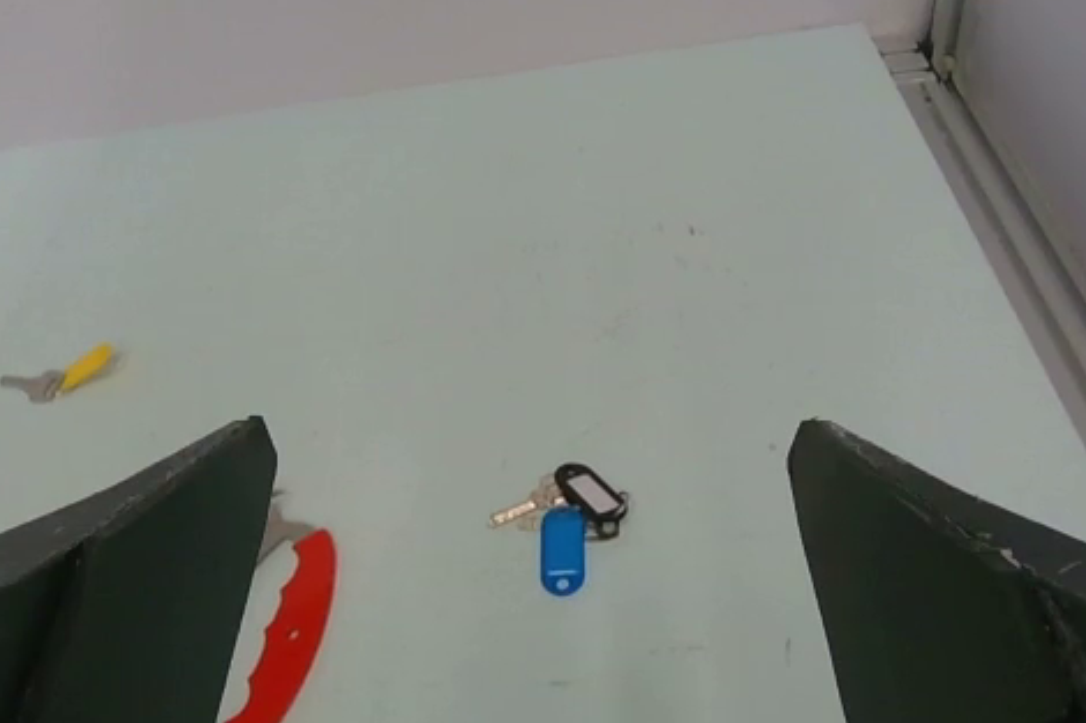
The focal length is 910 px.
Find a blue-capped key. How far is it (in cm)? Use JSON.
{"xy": [564, 557], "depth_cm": 44.9}
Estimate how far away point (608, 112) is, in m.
0.71
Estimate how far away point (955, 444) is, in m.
0.46
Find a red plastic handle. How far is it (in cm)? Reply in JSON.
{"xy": [292, 638], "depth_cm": 44.6}
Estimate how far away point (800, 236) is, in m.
0.58
